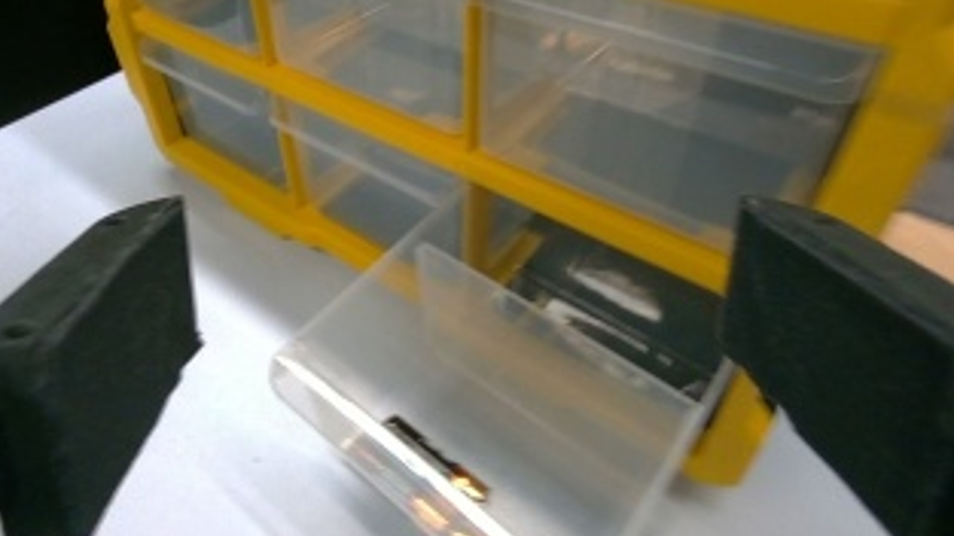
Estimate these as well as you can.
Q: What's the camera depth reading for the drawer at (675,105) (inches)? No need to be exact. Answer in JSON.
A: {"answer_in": 8}
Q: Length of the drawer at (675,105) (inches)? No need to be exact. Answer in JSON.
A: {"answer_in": 4}
